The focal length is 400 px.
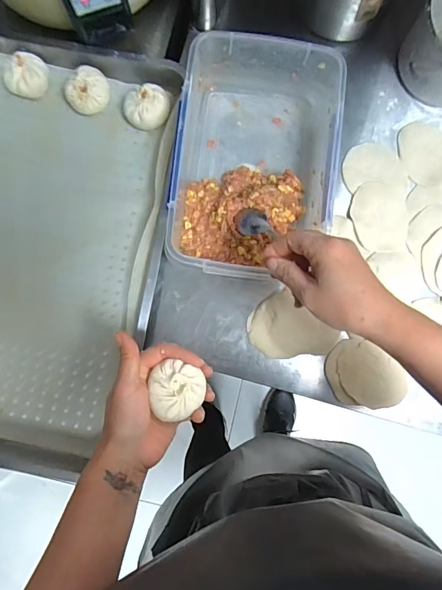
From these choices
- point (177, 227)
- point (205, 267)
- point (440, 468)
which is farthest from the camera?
point (440, 468)

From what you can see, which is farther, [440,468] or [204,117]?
[440,468]

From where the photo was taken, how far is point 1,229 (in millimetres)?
600

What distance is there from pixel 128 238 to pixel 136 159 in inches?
4.76

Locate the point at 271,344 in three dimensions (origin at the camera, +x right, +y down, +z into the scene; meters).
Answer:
(0.073, 0.071, 0.580)

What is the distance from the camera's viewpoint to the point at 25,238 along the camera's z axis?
0.598 meters

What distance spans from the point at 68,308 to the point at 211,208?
0.251 metres

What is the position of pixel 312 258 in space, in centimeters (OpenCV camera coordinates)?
(8.3, -3.4, 36.6)

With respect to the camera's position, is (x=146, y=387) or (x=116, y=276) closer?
(x=146, y=387)

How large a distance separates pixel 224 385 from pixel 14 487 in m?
0.803

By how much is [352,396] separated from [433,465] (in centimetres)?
82.4

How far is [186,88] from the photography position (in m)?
0.508

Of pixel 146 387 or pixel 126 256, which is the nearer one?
pixel 146 387

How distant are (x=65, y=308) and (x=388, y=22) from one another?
2.234 ft

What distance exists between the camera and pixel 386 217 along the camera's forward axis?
0.597 m

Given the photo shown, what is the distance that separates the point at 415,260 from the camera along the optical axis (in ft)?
1.949

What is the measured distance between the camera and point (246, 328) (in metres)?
0.585

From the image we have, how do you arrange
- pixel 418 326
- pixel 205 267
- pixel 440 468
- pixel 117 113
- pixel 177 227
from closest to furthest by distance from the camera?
pixel 418 326 < pixel 205 267 < pixel 177 227 < pixel 117 113 < pixel 440 468

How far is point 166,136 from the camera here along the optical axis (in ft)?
1.802

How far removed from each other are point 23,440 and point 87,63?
550mm

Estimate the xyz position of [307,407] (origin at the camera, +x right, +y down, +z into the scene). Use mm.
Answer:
(285, 371, 1321)

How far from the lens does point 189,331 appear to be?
585 millimetres

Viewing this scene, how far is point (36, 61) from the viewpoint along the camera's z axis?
0.577 metres
